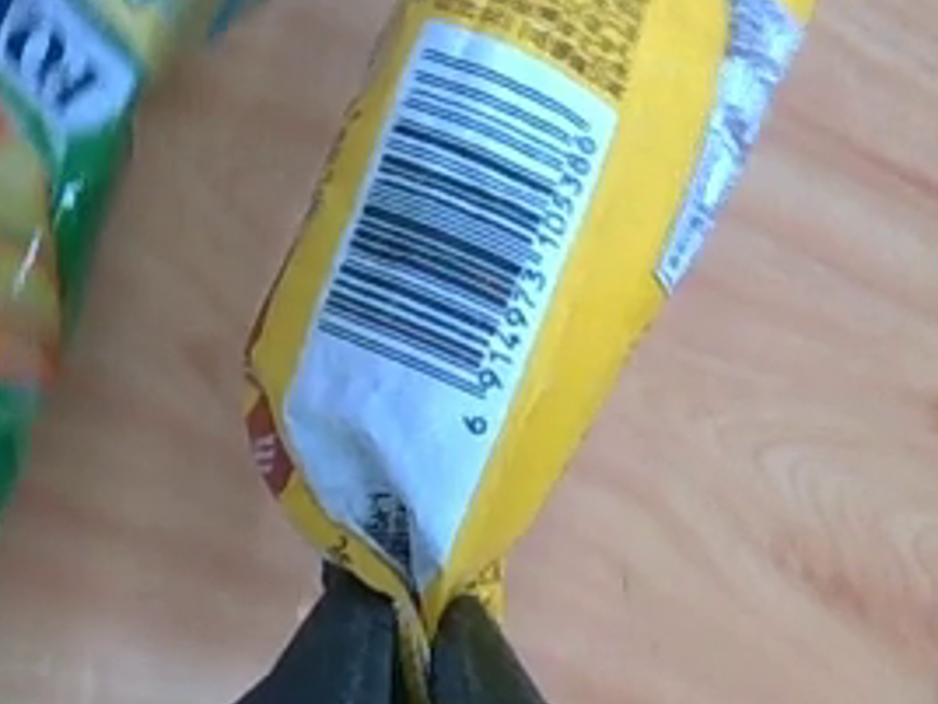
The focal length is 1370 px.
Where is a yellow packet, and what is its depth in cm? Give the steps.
Position in the image: (593, 36)
Endpoints: (331, 164), (688, 267)
Span in pixels = sqrt((688 - 331)^2 + (267 - 164)^2) = 372 px
True span: about 3.7 cm
Distance from the camera = focal length * true span / span in pixels = 1370 * 3.7 / 372 = 13.6 cm
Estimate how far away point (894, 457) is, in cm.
25.0
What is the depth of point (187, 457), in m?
0.193
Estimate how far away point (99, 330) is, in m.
0.187
